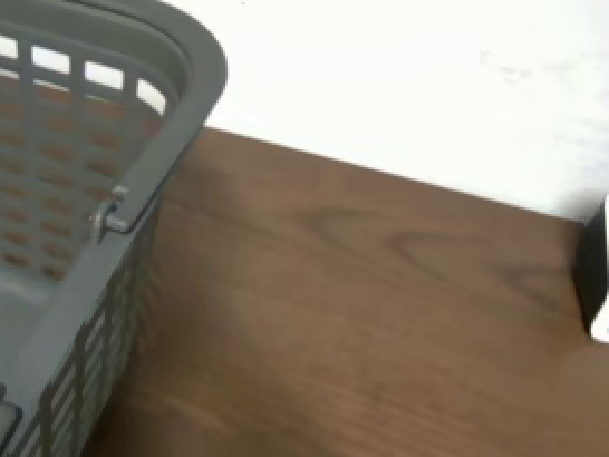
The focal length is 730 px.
Input: Depth estimate for pixel (440, 7), please. Report lengths in m. A rough figure will do.
Output: 0.67 metres
Input: Of pixel (308, 132) and pixel (112, 362), which is a longer way from the camera?
Output: Pixel (308, 132)
Input: I want to know how far pixel (105, 148) is from the camera. Report lengths in m. A rough figure will do.
Output: 0.46 metres
